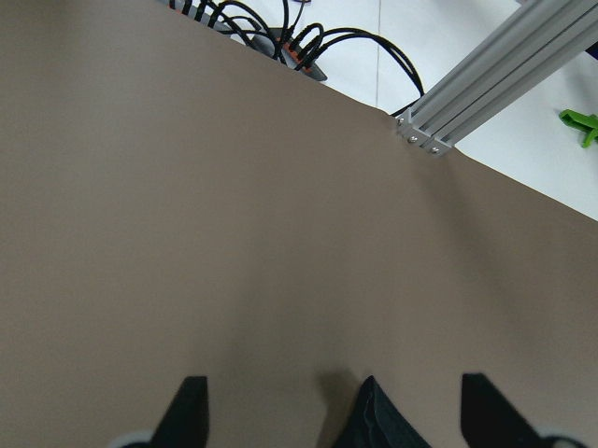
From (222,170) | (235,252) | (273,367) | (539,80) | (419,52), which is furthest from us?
(419,52)

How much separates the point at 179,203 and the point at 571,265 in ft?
1.756

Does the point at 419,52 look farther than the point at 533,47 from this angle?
Yes

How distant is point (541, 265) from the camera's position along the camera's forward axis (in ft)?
1.833

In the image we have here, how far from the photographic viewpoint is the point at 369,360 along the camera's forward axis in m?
0.362

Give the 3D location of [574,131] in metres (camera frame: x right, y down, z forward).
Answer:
(0.559, -0.194, 0.882)

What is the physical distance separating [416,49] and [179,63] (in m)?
0.476

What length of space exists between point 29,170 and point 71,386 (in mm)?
153

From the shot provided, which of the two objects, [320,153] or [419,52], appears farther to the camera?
[419,52]

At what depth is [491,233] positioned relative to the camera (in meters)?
0.535

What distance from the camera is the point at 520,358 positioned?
0.450 m

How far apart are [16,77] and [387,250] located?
0.349 m

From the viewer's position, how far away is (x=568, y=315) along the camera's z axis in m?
0.532

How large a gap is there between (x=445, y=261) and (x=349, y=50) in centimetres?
36.0

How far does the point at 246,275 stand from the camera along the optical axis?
345 millimetres

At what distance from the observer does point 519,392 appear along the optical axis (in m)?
0.425

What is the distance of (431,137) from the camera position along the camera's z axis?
50.3cm

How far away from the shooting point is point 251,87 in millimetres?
439

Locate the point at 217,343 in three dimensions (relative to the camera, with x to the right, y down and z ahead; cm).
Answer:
(-5.8, 8.3, 30.9)

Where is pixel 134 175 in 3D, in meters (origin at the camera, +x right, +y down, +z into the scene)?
(-0.129, -0.040, 0.341)

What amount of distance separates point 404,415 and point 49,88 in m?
0.381

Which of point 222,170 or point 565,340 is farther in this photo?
point 565,340

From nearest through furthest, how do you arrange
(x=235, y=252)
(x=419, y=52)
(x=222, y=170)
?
(x=235, y=252) → (x=222, y=170) → (x=419, y=52)
